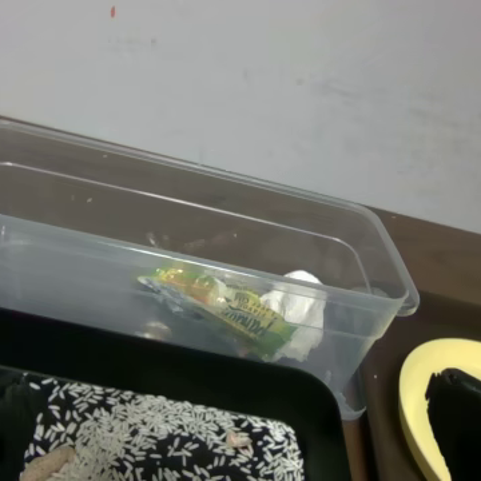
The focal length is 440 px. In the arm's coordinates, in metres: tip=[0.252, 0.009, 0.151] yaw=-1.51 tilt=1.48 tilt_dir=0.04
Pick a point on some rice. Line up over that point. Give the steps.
Rice: at (119, 430)
Where the gripper would land: below the image
Offset right in the image ≈ -0.025 m
Offset up in the image ≈ 0.092 m
Image right, in the arm's axes = (cos(yaw), sin(yaw)) = (cos(-1.51), sin(-1.51)) = (0.061, -0.998)
Image up, in the arm's axes = (-sin(yaw), cos(yaw)) = (0.998, 0.061)
Move = offset right × image right + offset up × image up = -0.025 × (0.061, -0.998) + 0.092 × (0.998, 0.061) = (0.090, 0.031) m
Target = tip + move = (0.252, 0.009) + (0.090, 0.031) = (0.342, 0.040) m
Length of the move = √(0.090² + 0.031²) = 0.095 m
Lined up already (within 0.02 m)? 0.095 ≥ 0.02, so no
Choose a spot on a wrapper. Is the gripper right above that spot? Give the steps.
Wrapper: at (215, 299)
Where the gripper would land: below the image
Offset right in the image ≈ 0.013 m
Offset up in the image ≈ 0.132 m
Image right, in the arm's axes = (cos(yaw), sin(yaw)) = (cos(-1.51), sin(-1.51)) = (0.061, -0.998)
Image up, in the arm's axes = (-sin(yaw), cos(yaw)) = (0.998, 0.061)
Move = offset right × image right + offset up × image up = 0.013 × (0.061, -0.998) + 0.132 × (0.998, 0.061) = (0.133, -0.005) m
Target = tip + move = (0.252, 0.009) + (0.133, -0.005) = (0.385, 0.004) m
Length of the move = √(0.133² + (-0.005)²) = 0.133 m
Lined up (within 0.02 m)? 0.133 ≥ 0.02, so no
